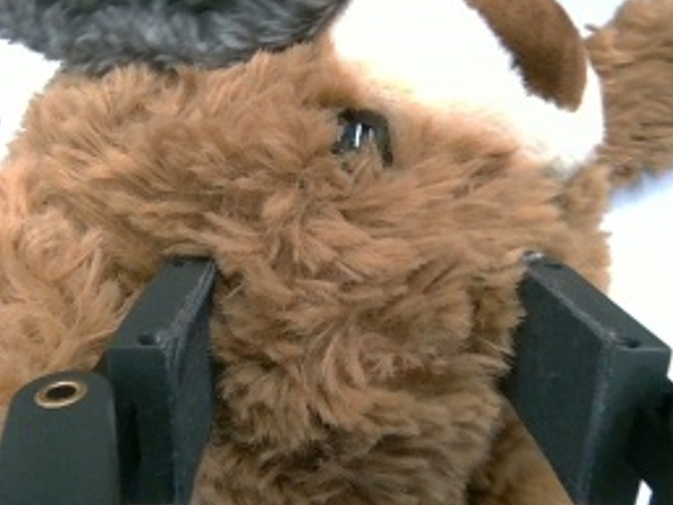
> how far apart the spot at x=624, y=427 and the spot at x=310, y=490
Use centimeters.
4.4
> Estimate the camera's range to the spot at x=226, y=205. Use centimeters.
8.5
> Find the distance between the spot at x=527, y=139 and the spot at x=318, y=336. Use centimeters.
4.5
> Between the spot at x=666, y=85 and the spot at x=226, y=205, how far is it in centimeters?
14.6
> Am I right that the spot at x=527, y=139 is closer to the camera than the spot at x=624, y=427, or not? (Y/N)
N
> Along the viewing direction, how far away is the spot at x=24, y=310 in centimeters?
8.2
> What's the z-distance of the spot at x=318, y=336 from the camera in centimeters?
8.1
> in the picture how much farther away the spot at x=666, y=85 is than the spot at x=310, y=490
Use centimeters.
8.2
